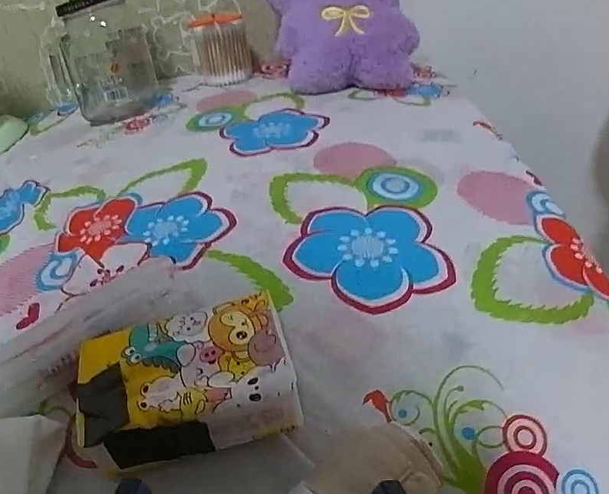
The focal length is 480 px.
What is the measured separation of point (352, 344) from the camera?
18.5 centimetres

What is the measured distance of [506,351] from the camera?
0.578 ft

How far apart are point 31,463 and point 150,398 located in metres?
0.05

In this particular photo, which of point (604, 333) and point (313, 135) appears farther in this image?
point (313, 135)

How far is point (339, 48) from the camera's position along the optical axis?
41.7 centimetres

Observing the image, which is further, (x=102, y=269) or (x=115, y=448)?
(x=102, y=269)

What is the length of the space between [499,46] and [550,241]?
1.407 feet

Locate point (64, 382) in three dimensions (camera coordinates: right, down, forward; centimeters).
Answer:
(-9.9, 5.2, 17.2)

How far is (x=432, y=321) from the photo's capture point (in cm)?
19.2

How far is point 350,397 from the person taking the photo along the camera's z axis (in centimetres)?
16.4

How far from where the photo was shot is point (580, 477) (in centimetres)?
12.9

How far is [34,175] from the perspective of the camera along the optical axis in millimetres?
379

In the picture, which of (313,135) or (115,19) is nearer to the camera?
(313,135)

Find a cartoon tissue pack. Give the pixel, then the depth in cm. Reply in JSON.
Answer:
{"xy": [187, 382], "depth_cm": 14.5}

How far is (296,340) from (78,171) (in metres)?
0.27

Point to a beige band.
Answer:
[374, 472]

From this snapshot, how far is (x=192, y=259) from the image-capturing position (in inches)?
9.43

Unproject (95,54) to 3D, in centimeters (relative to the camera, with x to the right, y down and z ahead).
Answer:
(-19.4, -20.2, 41.0)

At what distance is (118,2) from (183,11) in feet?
0.45
